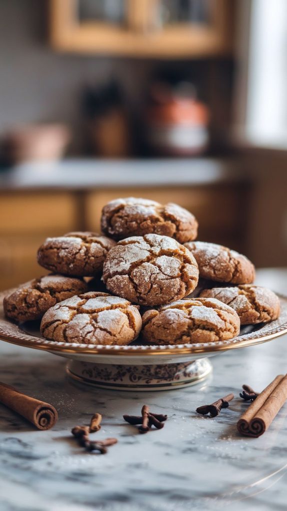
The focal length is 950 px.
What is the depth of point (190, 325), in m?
0.61
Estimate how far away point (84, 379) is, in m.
0.64
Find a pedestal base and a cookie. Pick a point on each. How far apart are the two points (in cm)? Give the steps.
Pedestal base: pixel (140, 375), depth ≈ 63.6 cm
Cookie: pixel (92, 320), depth ≈ 60.5 cm
Offset across the image ≈ 4.9 cm
Depth offset = 63.6 - 60.5 = 3.1 cm
Straight-line distance = √(offset across the image² + depth offset²) = √(4.9² + 3.1²) = 5.8 cm
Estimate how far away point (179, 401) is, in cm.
61.7
